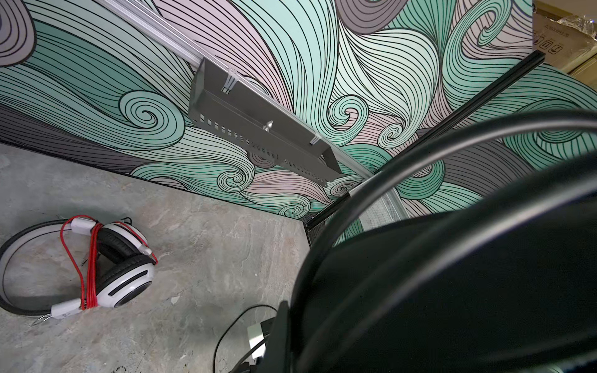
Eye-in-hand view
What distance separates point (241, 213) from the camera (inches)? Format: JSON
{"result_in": 31.1}

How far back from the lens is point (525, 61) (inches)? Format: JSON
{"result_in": 24.1}

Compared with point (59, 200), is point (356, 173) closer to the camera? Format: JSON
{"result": false}

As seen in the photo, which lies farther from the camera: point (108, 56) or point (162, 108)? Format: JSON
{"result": "point (162, 108)"}

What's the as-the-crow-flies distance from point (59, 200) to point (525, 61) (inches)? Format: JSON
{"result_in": 49.3}

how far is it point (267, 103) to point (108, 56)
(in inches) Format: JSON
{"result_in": 12.3}

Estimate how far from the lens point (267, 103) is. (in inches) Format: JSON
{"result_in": 19.9}

